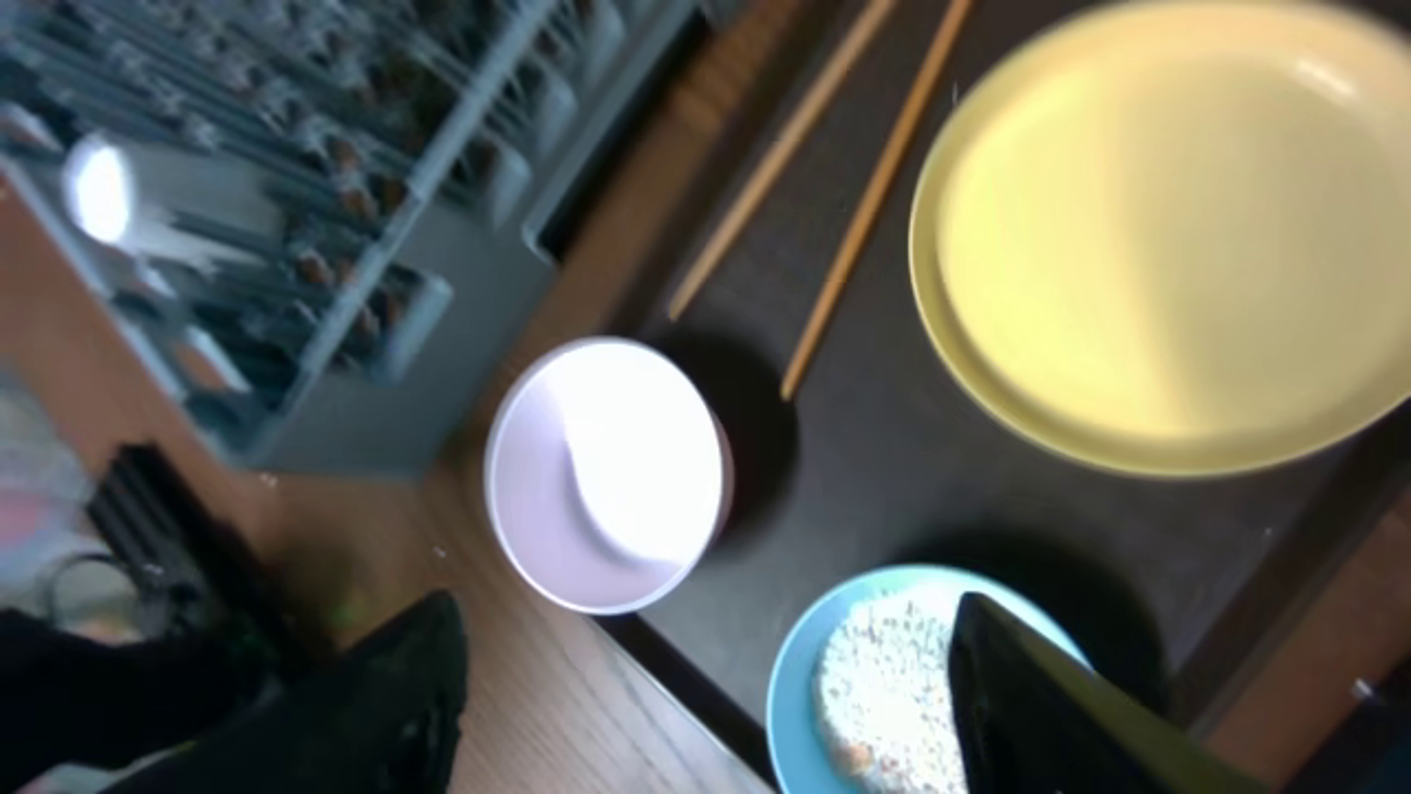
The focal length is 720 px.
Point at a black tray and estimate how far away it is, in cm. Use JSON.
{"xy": [1173, 570], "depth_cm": 26.8}
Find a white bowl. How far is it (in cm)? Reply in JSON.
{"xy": [609, 473], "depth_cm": 36.4}
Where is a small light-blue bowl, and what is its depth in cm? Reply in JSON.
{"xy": [938, 583], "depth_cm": 27.8}
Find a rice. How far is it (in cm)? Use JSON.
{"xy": [885, 713], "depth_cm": 28.6}
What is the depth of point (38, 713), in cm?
31.3
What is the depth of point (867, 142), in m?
0.33
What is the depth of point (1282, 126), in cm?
26.7
